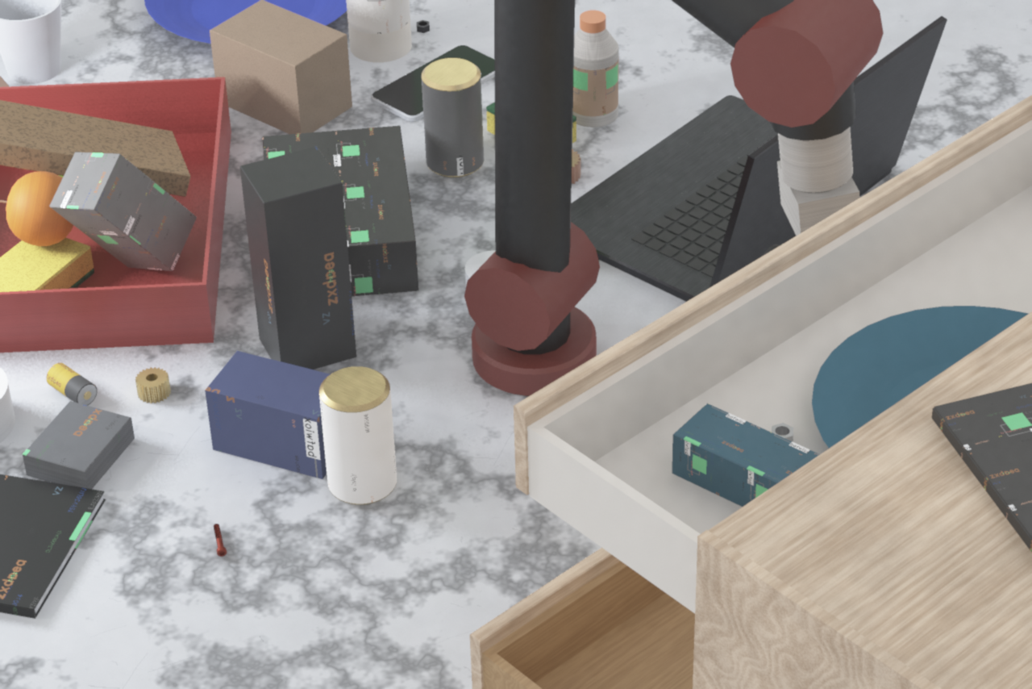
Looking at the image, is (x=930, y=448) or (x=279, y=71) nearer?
(x=930, y=448)

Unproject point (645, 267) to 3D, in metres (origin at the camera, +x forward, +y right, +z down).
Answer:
(2.542, 0.138, -0.082)

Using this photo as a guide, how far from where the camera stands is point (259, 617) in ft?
7.076

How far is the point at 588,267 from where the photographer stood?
7.798 feet

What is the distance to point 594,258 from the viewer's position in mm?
2386

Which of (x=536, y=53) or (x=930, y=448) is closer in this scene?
(x=930, y=448)

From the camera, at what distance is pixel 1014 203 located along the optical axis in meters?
1.994

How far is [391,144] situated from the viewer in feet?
8.665

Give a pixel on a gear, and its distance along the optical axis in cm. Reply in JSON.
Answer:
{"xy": [152, 385], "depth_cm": 239.0}

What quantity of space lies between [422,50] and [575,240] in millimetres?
637

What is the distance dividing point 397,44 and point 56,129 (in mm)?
482

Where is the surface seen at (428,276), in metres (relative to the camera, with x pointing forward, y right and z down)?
(2.558, -0.094, -0.073)

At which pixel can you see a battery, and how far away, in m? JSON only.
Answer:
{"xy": [71, 384], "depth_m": 2.389}

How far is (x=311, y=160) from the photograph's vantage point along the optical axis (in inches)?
92.45

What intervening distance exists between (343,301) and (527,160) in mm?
274

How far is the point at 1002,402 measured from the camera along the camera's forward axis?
5.376ft

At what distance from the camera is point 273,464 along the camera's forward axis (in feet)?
7.602

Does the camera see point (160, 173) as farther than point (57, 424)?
Yes

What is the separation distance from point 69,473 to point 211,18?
881 millimetres
